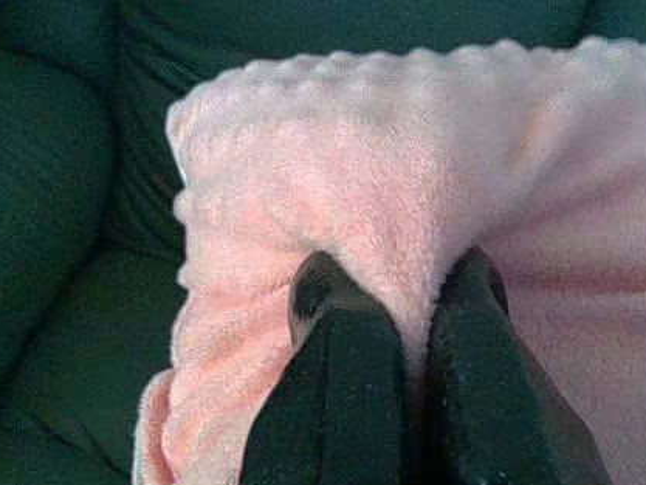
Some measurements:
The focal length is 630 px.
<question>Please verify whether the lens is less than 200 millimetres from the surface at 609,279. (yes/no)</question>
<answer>yes</answer>
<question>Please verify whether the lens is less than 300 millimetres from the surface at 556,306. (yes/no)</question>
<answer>yes</answer>
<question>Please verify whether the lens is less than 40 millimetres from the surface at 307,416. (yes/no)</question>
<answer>no</answer>
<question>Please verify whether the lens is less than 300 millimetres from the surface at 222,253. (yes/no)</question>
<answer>yes</answer>
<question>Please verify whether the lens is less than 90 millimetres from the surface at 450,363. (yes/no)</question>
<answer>yes</answer>
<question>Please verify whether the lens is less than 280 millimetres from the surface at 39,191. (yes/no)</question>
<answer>no</answer>
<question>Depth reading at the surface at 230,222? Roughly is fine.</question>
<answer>128 millimetres</answer>
